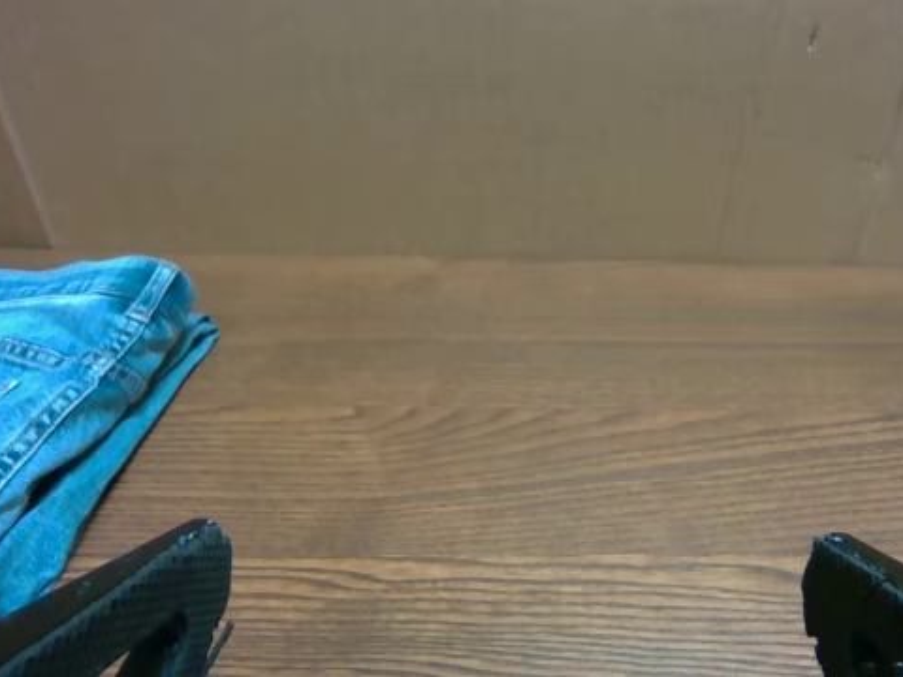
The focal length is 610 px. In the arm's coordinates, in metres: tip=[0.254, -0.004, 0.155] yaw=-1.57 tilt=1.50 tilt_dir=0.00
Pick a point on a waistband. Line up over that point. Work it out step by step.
Waistband: pixel (147, 281)
Spot straight below the gripper: below the picture
Gap right in the picture ≈ -0.235 m
Gap up in the picture ≈ 0.285 m
Picture right, in the arm's axes = (cos(yaw), sin(yaw)) = (cos(-1.57), sin(-1.57)) = (0.001, -1.000)
Picture up, in the arm's axes = (-sin(yaw), cos(yaw)) = (1.000, 0.001)
Move = gap right × picture right + gap up × picture up = -0.235 × (0.001, -1.000) + 0.285 × (1.000, 0.001) = (0.285, 0.235) m
Target = tip + move = (0.254, -0.004) + (0.285, 0.235) = (0.539, 0.231) m
Length of the move = √(0.285² + 0.235²) = 0.369 m
Lined up before the move (within 0.02 m)? 0.369 ≥ 0.02, so no
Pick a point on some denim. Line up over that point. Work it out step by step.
Denim: pixel (63, 348)
Spot straight below the gripper: below the picture
Gap right in the picture ≈ -0.265 m
Gap up in the picture ≈ 0.237 m
Picture right, in the arm's axes = (cos(yaw), sin(yaw)) = (cos(-1.57), sin(-1.57)) = (0.001, -1.000)
Picture up, in the arm's axes = (-sin(yaw), cos(yaw)) = (1.000, 0.001)
Move = gap right × picture right + gap up × picture up = -0.265 × (0.001, -1.000) + 0.237 × (1.000, 0.001) = (0.237, 0.265) m
Target = tip + move = (0.254, -0.004) + (0.237, 0.265) = (0.491, 0.261) m
Length of the move = √(0.237² + 0.265²) = 0.356 m
Lined up before the move (within 0.02 m)? 0.356 ≥ 0.02, so no
